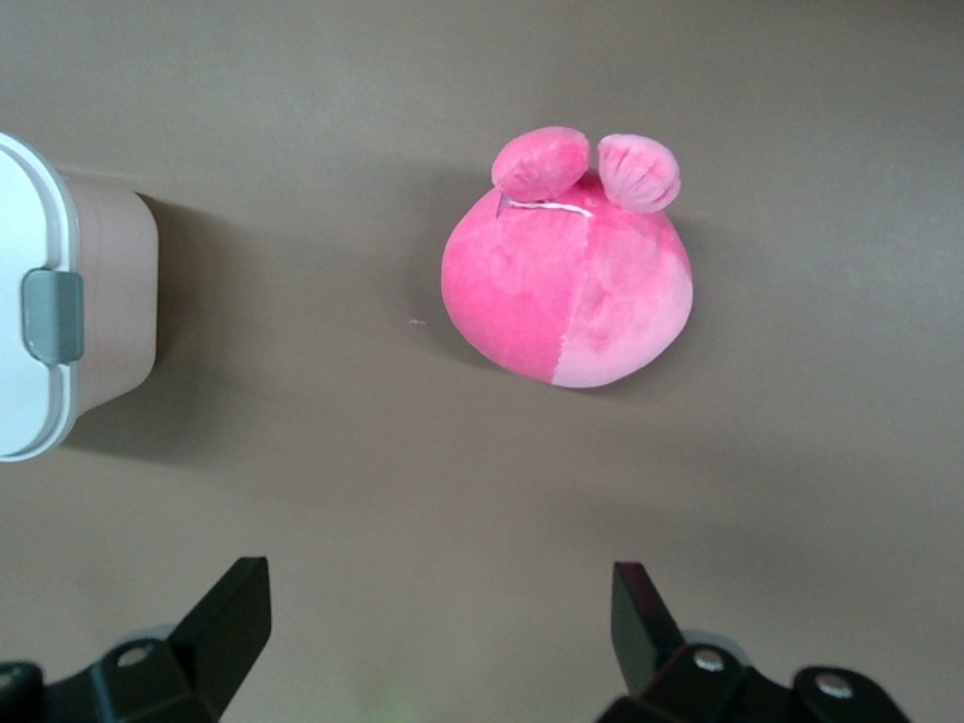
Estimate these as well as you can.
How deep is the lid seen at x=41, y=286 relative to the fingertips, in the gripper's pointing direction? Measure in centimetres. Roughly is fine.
The lid seen at x=41, y=286 is 24 cm ahead.
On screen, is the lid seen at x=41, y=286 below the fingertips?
No.
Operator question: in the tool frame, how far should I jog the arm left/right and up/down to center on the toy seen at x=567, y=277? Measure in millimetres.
The gripper should go 66 mm right and 90 mm up.
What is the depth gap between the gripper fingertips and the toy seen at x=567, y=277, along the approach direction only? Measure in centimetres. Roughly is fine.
23 cm more.
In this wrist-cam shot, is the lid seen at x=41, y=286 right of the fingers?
No
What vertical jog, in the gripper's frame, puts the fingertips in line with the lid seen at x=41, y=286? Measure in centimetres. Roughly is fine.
Shift 8 cm up.
